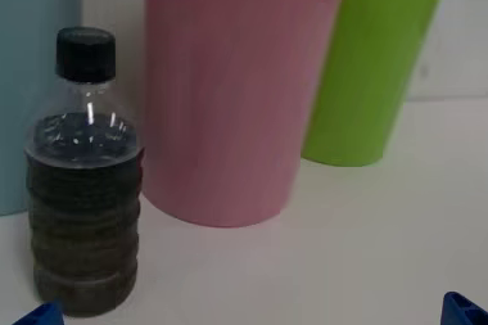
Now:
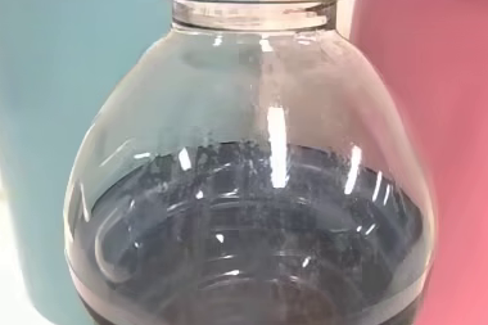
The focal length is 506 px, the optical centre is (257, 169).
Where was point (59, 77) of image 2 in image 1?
out of view
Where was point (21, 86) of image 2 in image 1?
out of view
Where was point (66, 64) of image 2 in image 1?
out of view
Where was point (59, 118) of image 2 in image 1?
out of view
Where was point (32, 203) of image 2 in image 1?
out of view
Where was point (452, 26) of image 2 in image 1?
out of view
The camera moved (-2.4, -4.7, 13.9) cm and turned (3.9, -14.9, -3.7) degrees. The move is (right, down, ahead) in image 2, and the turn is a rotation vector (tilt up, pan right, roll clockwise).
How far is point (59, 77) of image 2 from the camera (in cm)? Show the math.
In image 1: out of view, so can't triangulate
Depth by eye ≈ 21.9 cm
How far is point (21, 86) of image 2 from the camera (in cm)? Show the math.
In image 1: out of view, so can't triangulate
Depth by eye ≈ 22.7 cm
